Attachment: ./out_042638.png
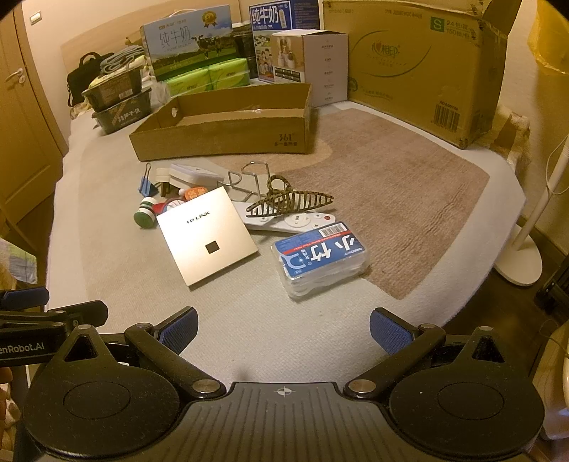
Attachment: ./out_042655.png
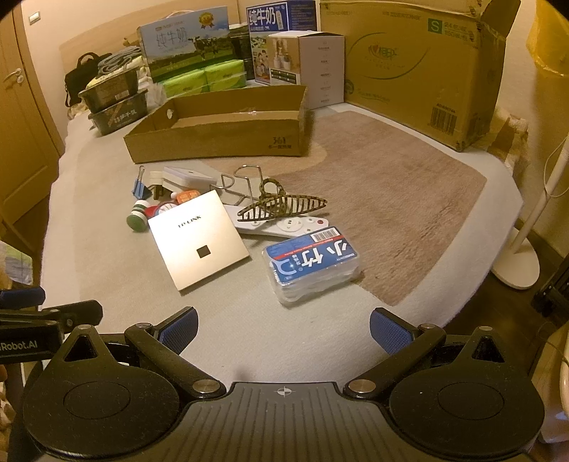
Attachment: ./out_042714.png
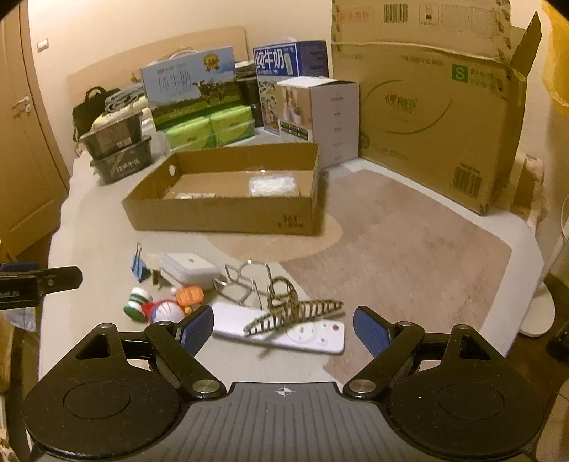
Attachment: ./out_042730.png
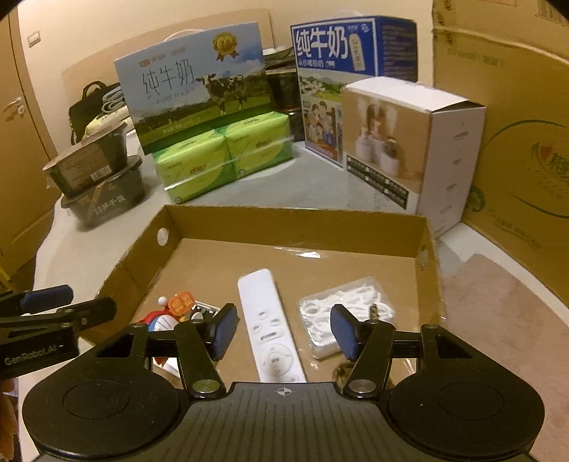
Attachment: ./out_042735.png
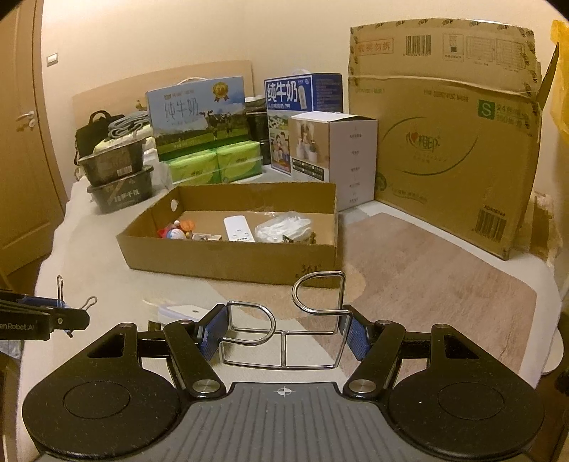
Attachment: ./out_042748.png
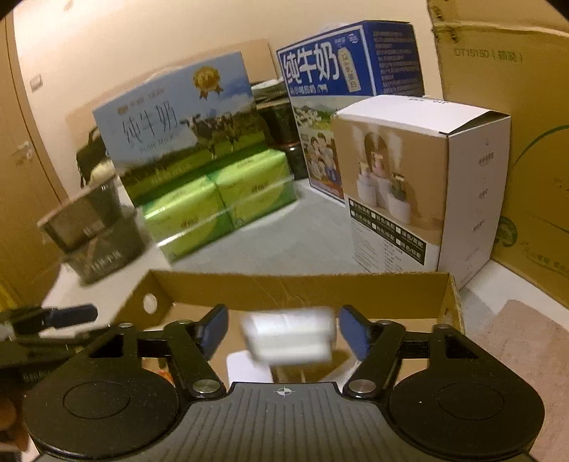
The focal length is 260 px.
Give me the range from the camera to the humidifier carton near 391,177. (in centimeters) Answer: Approximately 19 cm.
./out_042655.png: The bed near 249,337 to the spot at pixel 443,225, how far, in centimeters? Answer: Approximately 26 cm.
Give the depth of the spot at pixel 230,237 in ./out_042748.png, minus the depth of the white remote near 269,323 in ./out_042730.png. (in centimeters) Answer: 20 cm.
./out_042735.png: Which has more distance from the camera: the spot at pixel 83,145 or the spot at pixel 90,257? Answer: The spot at pixel 83,145.
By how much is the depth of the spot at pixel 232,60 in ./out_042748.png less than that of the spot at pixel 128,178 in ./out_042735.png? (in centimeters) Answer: 24 cm.
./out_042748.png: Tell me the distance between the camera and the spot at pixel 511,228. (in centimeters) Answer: Approximately 21 cm.
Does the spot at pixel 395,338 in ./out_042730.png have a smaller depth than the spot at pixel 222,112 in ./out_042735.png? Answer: Yes.
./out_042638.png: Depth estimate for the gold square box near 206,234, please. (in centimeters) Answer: Approximately 27 cm.
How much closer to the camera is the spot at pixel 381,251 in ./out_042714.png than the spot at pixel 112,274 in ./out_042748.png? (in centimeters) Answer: 10 cm.
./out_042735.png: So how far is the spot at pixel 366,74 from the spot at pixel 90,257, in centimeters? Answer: Approximately 66 cm.
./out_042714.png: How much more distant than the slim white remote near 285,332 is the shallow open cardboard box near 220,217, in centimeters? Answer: Approximately 13 cm.
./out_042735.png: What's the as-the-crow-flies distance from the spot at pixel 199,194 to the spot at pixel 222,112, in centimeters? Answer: Approximately 29 cm.
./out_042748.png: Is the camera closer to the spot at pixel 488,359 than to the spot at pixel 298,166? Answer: Yes.
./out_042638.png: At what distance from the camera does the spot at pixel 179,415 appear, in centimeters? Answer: Approximately 5 cm.
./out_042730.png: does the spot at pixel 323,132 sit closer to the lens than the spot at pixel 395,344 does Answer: No.
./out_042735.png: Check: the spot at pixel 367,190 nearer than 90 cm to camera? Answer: Yes.
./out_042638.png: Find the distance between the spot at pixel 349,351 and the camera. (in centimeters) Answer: Approximately 21 cm.
